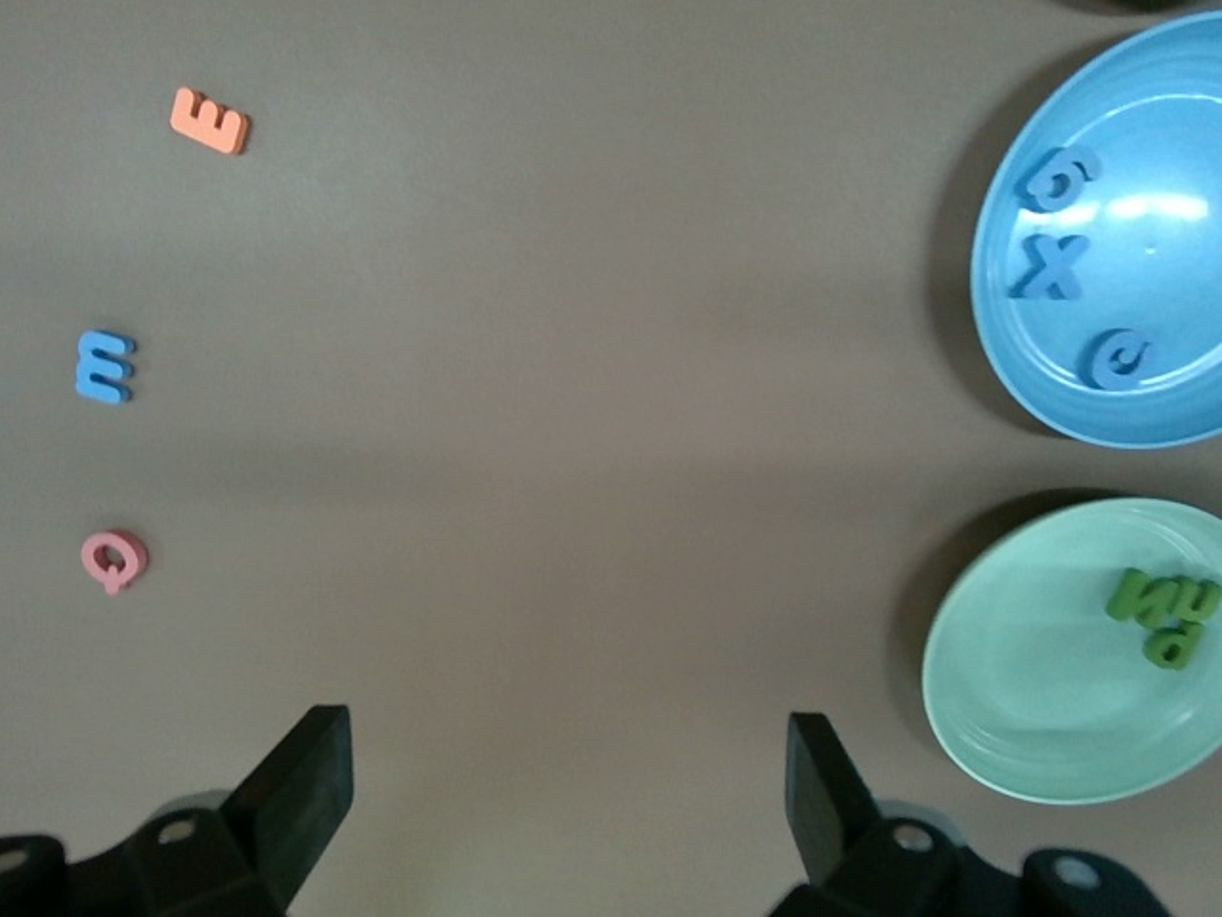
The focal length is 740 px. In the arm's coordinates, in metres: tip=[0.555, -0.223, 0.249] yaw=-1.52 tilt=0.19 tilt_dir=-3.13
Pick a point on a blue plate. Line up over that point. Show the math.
Blue plate: at (1096, 256)
Going straight down, the gripper lands at: (601, 452)
Offset right in the image ≈ 0.252 m
Offset up in the image ≈ 0.101 m
Image right, in the arm's axes = (cos(yaw), sin(yaw)) = (cos(-1.52), sin(-1.52)) = (0.051, -0.999)
Image up, in the arm's axes = (-sin(yaw), cos(yaw)) = (0.999, 0.051)
Move = offset right × image right + offset up × image up = 0.252 × (0.051, -0.999) + 0.101 × (0.999, 0.051) = (0.114, -0.247) m
New position = tip + move = (0.555, -0.223) + (0.114, -0.247) = (0.669, -0.470) m
Length of the move = √(0.114² + (-0.247)²) = 0.272 m
Lined up to begin with (within 0.02 m)? 0.272 ≥ 0.02, so no
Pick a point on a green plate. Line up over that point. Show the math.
Green plate: at (1051, 705)
Going straight down, the gripper lands at: (601, 452)
Offset right in the image ≈ 0.271 m
Offset up in the image ≈ -0.162 m
Image right, in the arm's axes = (cos(yaw), sin(yaw)) = (cos(-1.52), sin(-1.52)) = (0.051, -0.999)
Image up, in the arm's axes = (-sin(yaw), cos(yaw)) = (0.999, 0.051)
Move = offset right × image right + offset up × image up = 0.271 × (0.051, -0.999) + (-0.162) × (0.999, 0.051) = (-0.148, -0.279) m
New position = tip + move = (0.555, -0.223) + (-0.148, -0.279) = (0.407, -0.502) m
Length of the move = √((-0.148)² + (-0.279)²) = 0.316 m
Lined up to begin with (within 0.02 m)? 0.316 ≥ 0.02, so no
